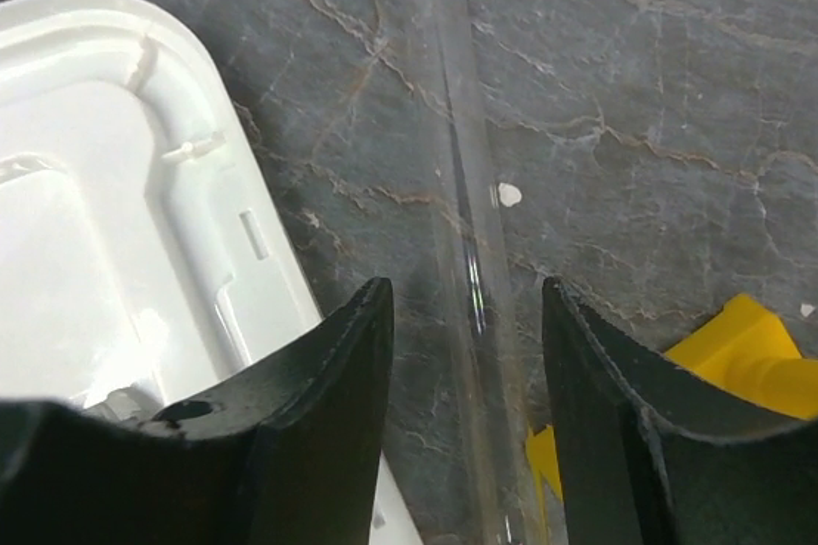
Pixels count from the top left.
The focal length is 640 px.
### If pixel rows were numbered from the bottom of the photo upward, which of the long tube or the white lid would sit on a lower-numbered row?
the white lid

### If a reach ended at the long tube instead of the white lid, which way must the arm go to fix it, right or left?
left

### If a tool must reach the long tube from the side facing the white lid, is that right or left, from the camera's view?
left

